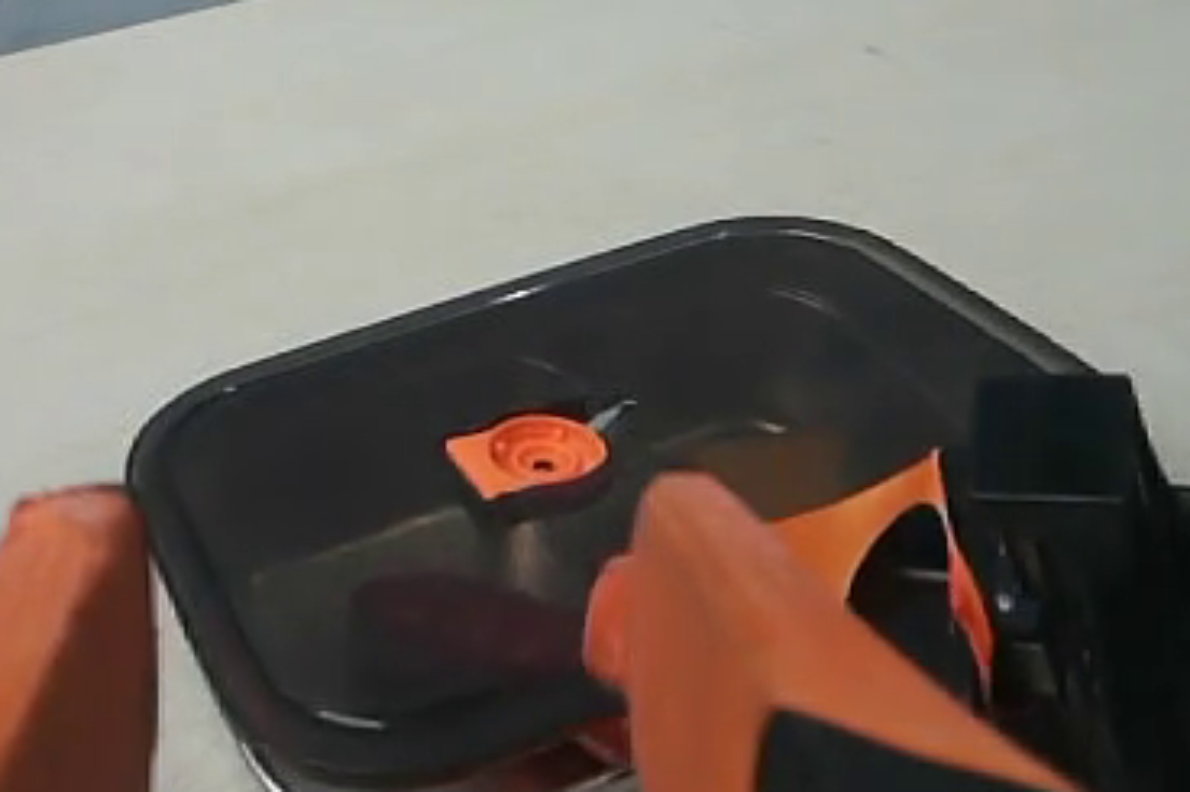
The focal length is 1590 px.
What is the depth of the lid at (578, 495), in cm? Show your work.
Physical span ≈ 23.7 cm
Endpoints: (184, 627), (1046, 340)
Span in pixels = √((1046 - 184)² + (627 - 340)²) = 909 px
Distance = focal length × physical span / span in pixels = 1590 × 23.7 / 909 = 41.5 cm
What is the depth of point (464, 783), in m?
0.329
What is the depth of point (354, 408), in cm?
44.9
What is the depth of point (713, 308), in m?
0.489
